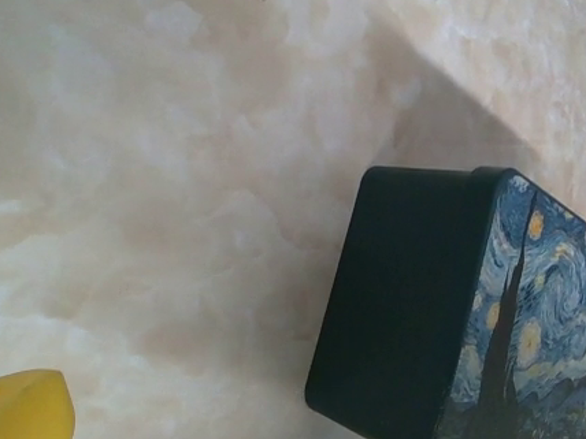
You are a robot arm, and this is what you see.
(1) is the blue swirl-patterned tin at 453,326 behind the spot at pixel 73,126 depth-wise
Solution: yep
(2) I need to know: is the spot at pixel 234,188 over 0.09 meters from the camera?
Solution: yep
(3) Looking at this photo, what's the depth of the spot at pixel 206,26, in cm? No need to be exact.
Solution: 20 centimeters or so.
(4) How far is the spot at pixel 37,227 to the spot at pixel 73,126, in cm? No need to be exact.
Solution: approx 3 centimeters
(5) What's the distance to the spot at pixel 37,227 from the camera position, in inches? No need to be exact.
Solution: Around 7 inches.
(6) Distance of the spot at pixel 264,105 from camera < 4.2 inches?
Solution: nope
